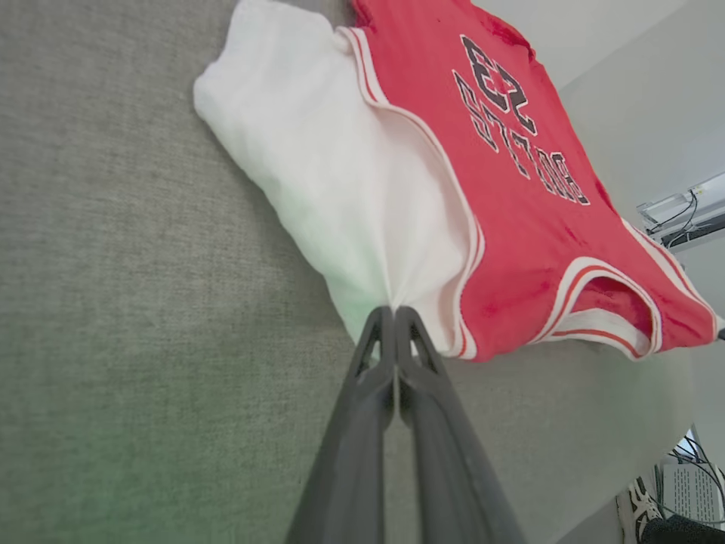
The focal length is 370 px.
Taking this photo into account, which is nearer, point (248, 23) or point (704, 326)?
point (248, 23)

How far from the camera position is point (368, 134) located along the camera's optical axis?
0.15 meters

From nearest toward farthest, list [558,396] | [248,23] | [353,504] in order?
1. [353,504]
2. [248,23]
3. [558,396]

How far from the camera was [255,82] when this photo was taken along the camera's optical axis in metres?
0.14

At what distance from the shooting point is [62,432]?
103 mm

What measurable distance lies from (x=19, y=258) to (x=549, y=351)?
10.10 inches

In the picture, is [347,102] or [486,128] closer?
[347,102]

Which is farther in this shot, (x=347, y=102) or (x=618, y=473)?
(x=618, y=473)

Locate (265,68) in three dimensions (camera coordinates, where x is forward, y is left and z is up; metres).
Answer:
(0.148, 0.038, 0.081)

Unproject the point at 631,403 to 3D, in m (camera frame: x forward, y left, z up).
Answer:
(0.297, -0.227, -0.111)

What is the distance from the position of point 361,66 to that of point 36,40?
0.12m

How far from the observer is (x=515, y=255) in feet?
0.61

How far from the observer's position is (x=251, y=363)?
0.13 meters

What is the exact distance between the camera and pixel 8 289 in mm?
101

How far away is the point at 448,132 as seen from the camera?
20.3 cm

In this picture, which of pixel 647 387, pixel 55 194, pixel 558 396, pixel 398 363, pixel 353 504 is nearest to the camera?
pixel 353 504

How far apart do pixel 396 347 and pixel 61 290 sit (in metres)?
0.09

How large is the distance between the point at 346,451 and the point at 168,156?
0.11 m

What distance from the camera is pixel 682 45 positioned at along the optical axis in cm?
66.3

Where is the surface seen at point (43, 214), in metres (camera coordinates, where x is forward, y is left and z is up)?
(0.108, 0.089, 0.016)

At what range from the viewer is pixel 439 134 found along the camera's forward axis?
0.20 meters

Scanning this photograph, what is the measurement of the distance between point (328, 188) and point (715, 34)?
979 mm

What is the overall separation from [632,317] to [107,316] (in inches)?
11.89
